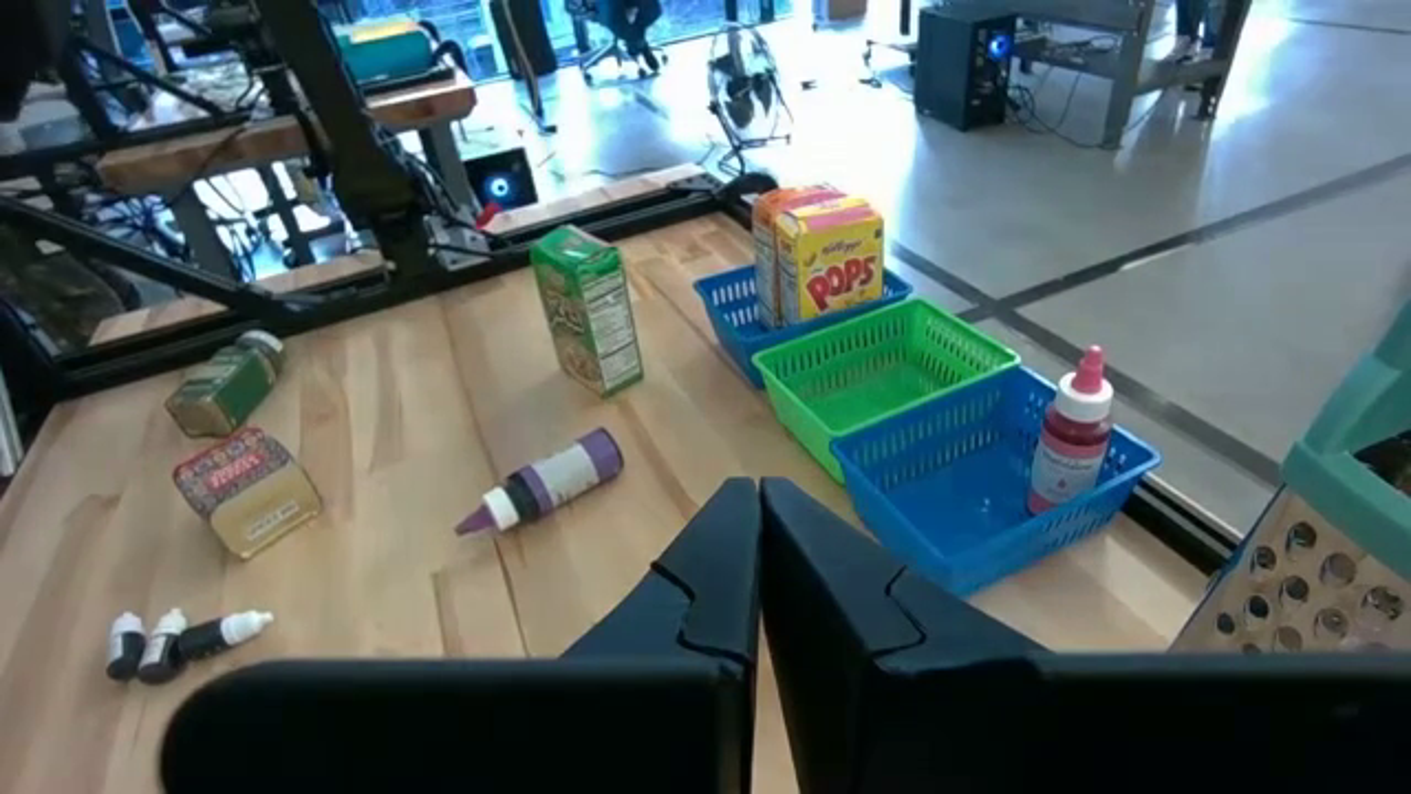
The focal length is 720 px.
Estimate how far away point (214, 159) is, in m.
1.486
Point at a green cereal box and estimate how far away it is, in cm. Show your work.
Pixel: (580, 276)
Opposite edges: (567, 225), (610, 394)
Apparent span = √((610 − 567)² + (394 − 225)²) = 174 px
Physical span ≈ 13.9 cm
Distance from the camera = focal length × physical span ÷ apparent span = 720 × 13.9 ÷ 174 = 57.5 cm
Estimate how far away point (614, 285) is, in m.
0.547
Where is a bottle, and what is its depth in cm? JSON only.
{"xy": [1074, 437], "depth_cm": 39.1}
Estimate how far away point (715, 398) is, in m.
0.579
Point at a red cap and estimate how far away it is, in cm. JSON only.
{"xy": [1090, 367], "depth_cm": 37.6}
